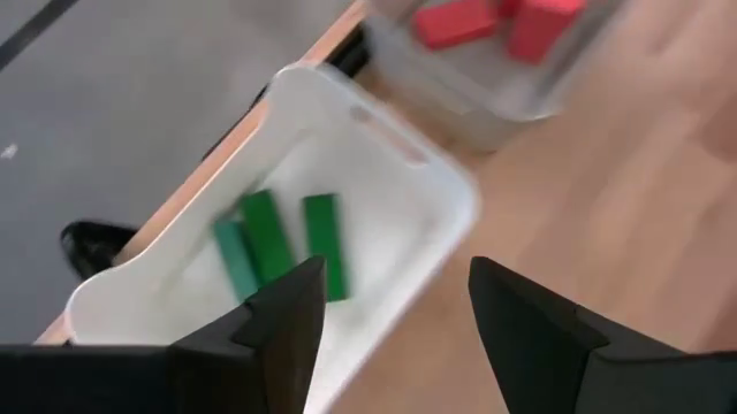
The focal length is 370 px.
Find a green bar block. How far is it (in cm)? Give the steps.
Position in the image: (318, 205)
Opposite edges: (318, 196), (332, 301)
Apparent size = √((332 - 318)² + (301 - 196)²) = 106 px
Real size ≈ 7.3 cm
Distance = focal length · real size / apparent size = 370 · 7.3 / 106 = 25.5 cm
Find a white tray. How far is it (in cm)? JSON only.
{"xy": [328, 145], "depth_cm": 28.2}
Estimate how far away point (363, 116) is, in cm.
22.7
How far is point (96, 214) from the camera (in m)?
1.105
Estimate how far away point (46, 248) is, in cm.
108.6
